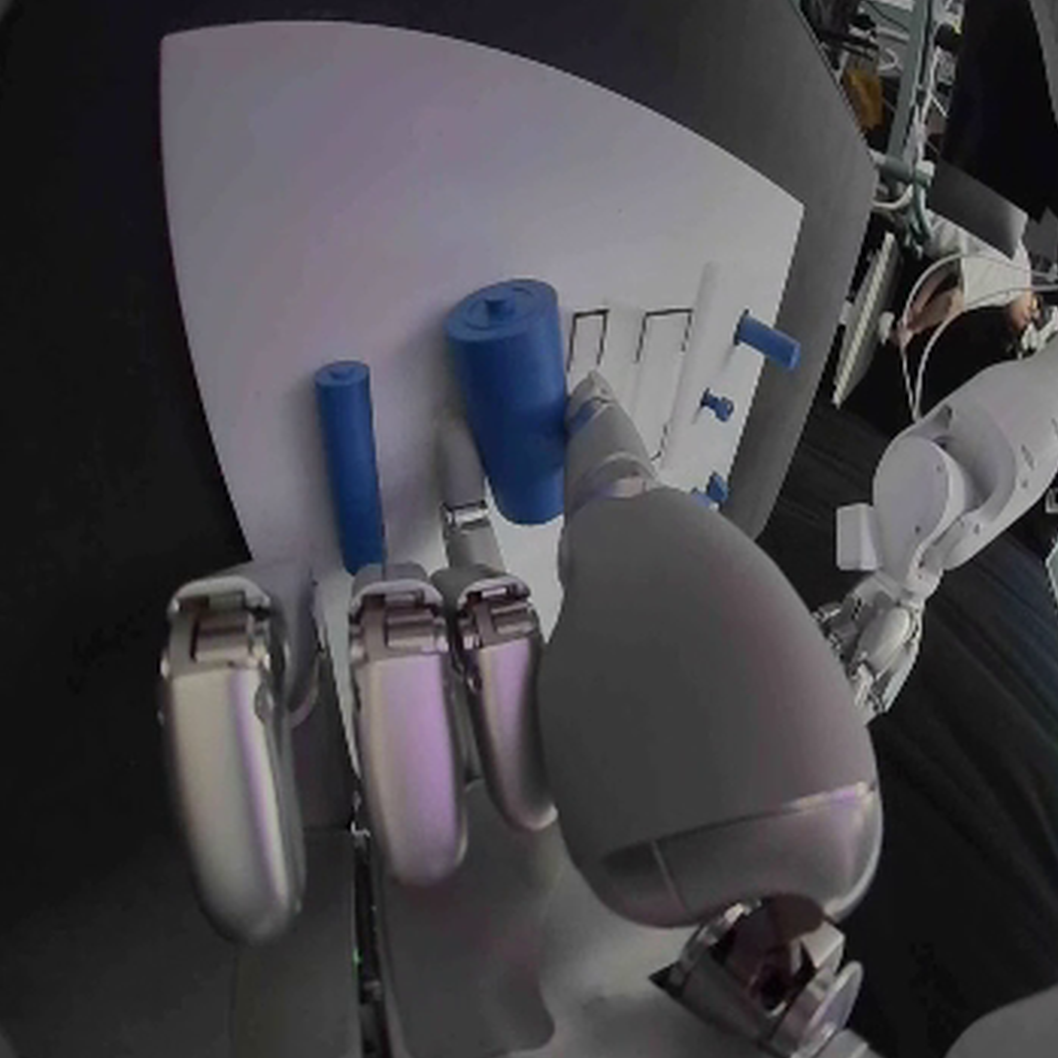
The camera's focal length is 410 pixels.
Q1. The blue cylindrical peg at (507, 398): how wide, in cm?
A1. 3.1

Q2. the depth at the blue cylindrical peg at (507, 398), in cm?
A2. 11.2

